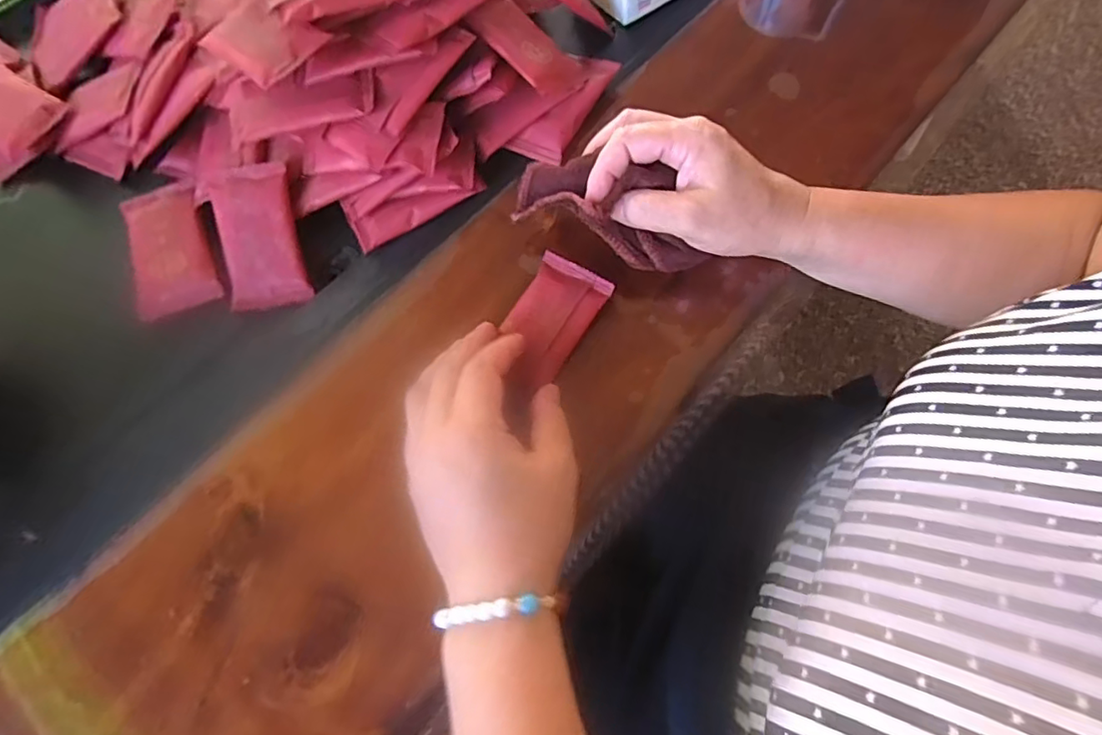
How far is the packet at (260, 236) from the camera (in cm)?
38.0
